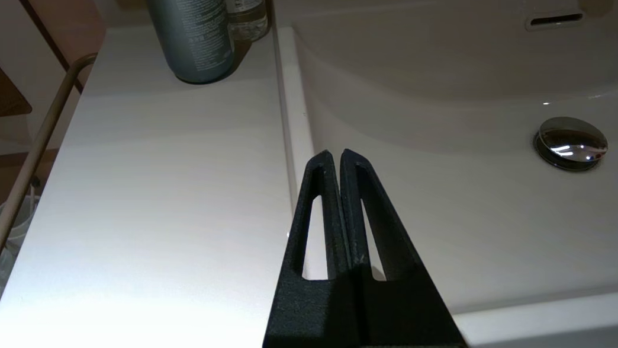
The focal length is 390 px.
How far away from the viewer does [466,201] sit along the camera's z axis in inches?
15.45

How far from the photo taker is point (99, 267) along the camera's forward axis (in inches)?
11.56

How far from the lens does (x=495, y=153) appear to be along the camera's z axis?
0.439 m

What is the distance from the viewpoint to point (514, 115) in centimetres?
47.7

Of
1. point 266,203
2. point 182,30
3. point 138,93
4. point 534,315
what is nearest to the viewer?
point 534,315

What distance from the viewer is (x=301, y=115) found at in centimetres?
30.5

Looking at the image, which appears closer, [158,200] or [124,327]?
[124,327]

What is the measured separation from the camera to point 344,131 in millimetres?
398

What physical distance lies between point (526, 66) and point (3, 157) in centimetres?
84.4

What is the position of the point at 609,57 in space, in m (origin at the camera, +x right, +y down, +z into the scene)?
(0.359, -0.139, 0.468)

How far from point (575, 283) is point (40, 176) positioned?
0.524 m

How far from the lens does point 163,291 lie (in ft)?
0.914

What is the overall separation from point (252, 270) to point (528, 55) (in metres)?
0.409

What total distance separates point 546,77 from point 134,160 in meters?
0.480

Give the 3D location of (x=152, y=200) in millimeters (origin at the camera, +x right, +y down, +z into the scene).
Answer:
(-137, 23, 333)

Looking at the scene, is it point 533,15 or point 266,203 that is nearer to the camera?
point 266,203

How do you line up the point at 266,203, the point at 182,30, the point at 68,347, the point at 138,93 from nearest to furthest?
the point at 68,347 → the point at 266,203 → the point at 182,30 → the point at 138,93

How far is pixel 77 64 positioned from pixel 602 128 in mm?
651

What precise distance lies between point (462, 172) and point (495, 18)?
177 mm

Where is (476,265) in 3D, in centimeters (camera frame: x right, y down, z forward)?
(15.0, 8.2, 34.5)

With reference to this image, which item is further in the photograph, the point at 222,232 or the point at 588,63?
the point at 588,63

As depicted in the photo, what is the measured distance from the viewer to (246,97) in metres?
0.417

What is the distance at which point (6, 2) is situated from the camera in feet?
1.554
